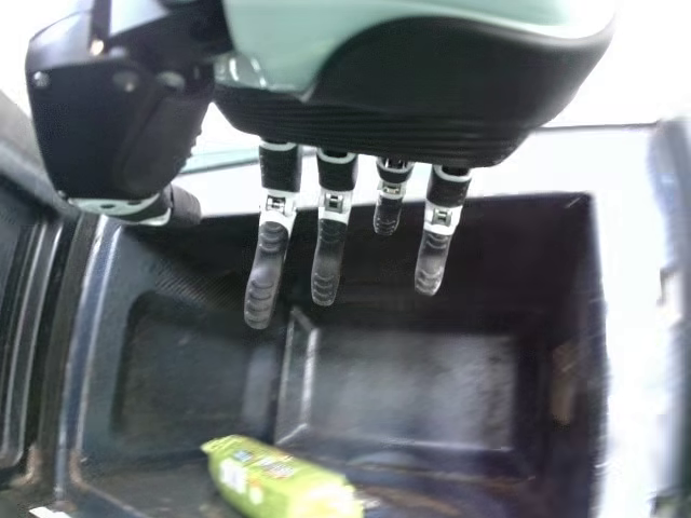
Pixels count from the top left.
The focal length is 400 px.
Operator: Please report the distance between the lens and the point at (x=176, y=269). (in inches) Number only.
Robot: 12.7
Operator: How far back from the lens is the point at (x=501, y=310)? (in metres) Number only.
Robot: 0.417
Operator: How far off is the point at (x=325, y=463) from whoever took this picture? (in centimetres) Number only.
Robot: 40.3
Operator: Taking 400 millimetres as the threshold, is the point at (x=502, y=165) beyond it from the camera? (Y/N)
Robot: N
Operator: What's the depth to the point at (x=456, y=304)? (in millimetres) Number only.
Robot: 430
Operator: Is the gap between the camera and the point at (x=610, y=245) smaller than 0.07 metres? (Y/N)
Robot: N
